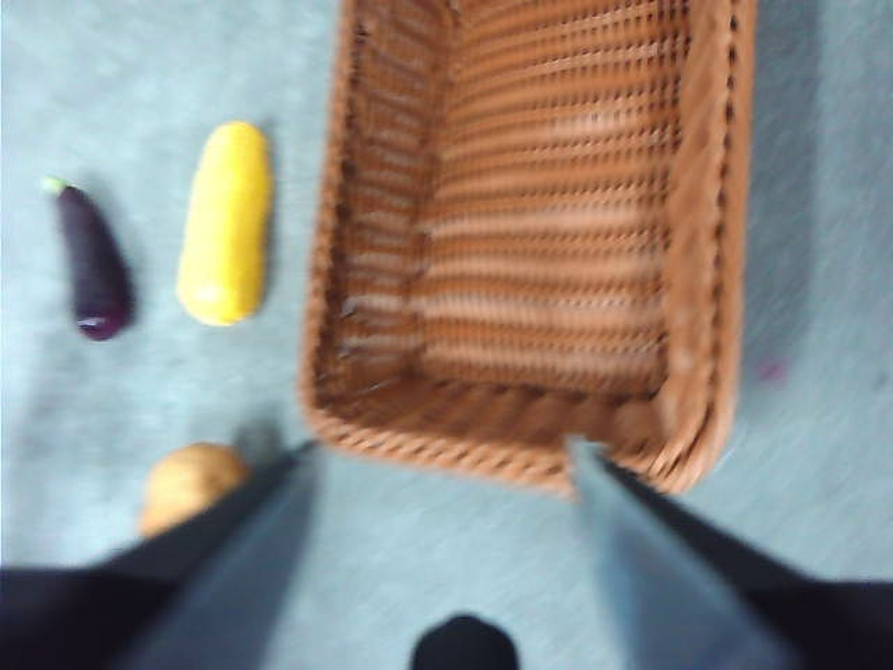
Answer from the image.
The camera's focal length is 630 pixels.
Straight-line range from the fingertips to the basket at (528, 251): 19.0 cm.
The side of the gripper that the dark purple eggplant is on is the left.
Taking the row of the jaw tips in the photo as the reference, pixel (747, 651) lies below it.
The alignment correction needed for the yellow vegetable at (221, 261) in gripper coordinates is 14.3 cm left and 2.6 cm down.
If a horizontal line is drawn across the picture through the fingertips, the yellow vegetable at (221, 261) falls above it.
